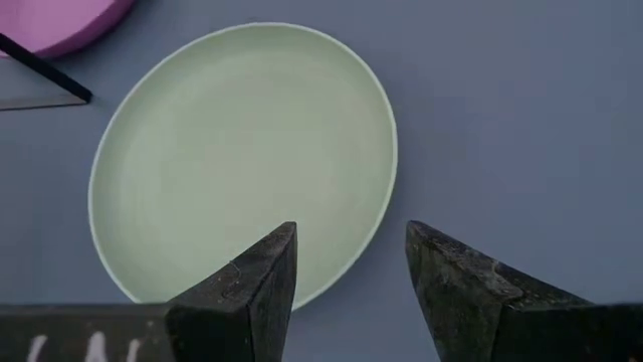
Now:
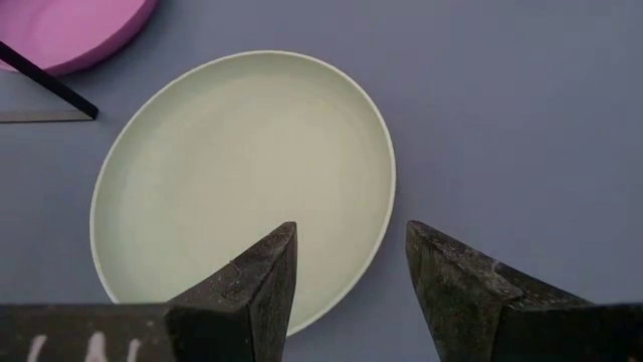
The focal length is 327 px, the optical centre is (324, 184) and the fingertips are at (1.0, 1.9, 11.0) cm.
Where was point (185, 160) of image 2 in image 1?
[181, 143]
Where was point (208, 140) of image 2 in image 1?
[204, 121]
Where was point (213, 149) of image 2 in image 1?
[209, 131]
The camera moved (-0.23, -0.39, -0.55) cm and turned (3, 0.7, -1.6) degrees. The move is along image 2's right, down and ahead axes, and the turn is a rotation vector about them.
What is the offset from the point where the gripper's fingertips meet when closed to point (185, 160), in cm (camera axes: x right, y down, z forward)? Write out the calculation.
Same point in image 1: (181, 143)
Lens distortion: small
Without the rotation = (181, 143) rotated by (-3, -0.7, 1.6) degrees = (178, 156)
Shift in x = 178 - 185 = -7 px, too small to triangulate
Estimated depth ≈ 23.8 cm
Right of the camera = (x - centre x) * depth / focal length = (185 - 324) * 23.8 / 327 = -10.1 cm
Down from the camera = (y - centre y) * depth / focal length = (160 - 184) * 23.8 / 327 = -1.7 cm
From the fingertips = (right, down, depth) - fingertips = (-10.1, -1.7, 23.8) - (1.0, 1.9, 11.0) = (-11.1, -3.6, 12.8) cm
Would the fingertips close on that exact spot? no
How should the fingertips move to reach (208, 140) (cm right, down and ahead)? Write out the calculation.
Same point in image 1: (204, 121)
Lens distortion: small
Without the rotation = (204, 121) rotated by (-3, -0.7, 1.6) degrees = (202, 135)
Shift in x = 202 - 208 = -6 px, too small to triangulate
Estimated depth ≈ 24.2 cm
Right of the camera = (x - centre x) * depth / focal length = (208 - 324) * 24.2 / 327 = -8.6 cm
Down from the camera = (y - centre y) * depth / focal length = (140 - 184) * 24.2 / 327 = -3.3 cm
From the fingertips = (right, down, depth) - fingertips = (-8.6, -3.3, 24.2) - (1.0, 1.9, 11.0) = (-9.6, -5.2, 13.2) cm
Would the fingertips close on that exact spot? no
